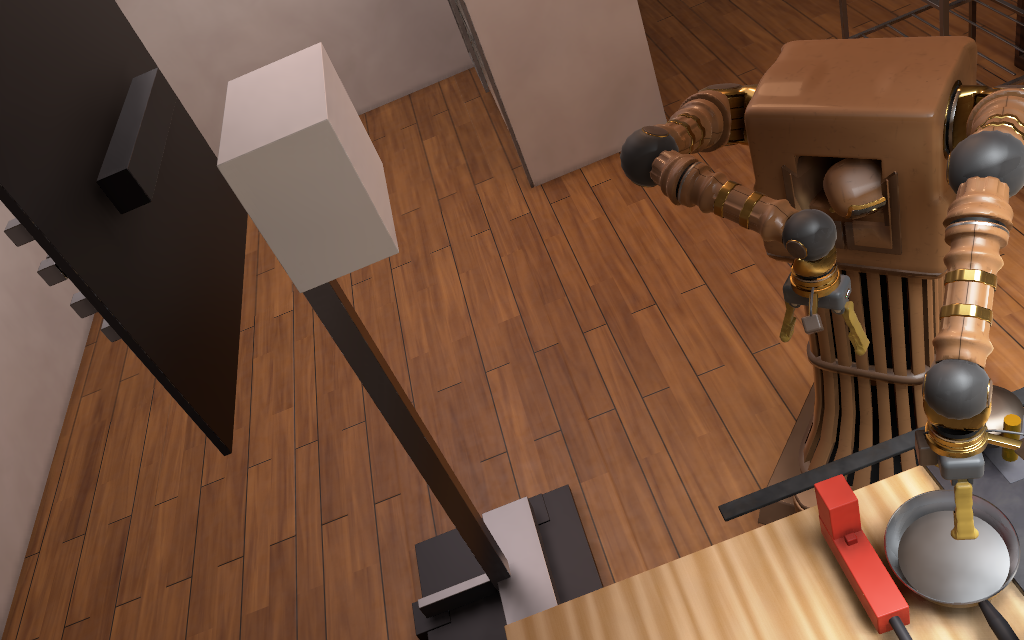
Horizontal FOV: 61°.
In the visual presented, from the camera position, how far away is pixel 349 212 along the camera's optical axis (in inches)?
53.85

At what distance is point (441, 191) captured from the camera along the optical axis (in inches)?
156.08

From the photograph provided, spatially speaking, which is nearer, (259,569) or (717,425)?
(717,425)

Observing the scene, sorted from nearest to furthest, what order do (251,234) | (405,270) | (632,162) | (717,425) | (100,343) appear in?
(632,162) < (717,425) < (405,270) < (100,343) < (251,234)

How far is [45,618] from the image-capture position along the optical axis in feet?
9.282

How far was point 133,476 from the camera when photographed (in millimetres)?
3208

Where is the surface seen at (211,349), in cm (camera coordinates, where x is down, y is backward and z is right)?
(4.8, -140.8, -48.8)

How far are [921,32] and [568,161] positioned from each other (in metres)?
1.560

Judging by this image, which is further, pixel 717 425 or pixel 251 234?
pixel 251 234

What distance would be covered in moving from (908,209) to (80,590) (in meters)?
2.747

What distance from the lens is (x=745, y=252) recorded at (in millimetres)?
2997

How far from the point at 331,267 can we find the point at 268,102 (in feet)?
0.921

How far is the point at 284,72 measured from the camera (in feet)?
4.804

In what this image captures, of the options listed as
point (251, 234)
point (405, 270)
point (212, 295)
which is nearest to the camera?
point (212, 295)

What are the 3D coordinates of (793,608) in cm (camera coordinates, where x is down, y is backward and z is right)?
(42.7, -128.5, 41.7)

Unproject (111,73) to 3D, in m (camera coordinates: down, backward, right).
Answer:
(-0.414, -1.456, -0.672)

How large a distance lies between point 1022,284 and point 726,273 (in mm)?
870

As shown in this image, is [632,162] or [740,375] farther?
[740,375]

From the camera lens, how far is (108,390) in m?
3.679

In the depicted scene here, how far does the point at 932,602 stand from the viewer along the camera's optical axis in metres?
1.227

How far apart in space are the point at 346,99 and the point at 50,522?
2.429 m

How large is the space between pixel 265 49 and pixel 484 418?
271.5cm

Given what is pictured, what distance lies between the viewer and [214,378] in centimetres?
137.5
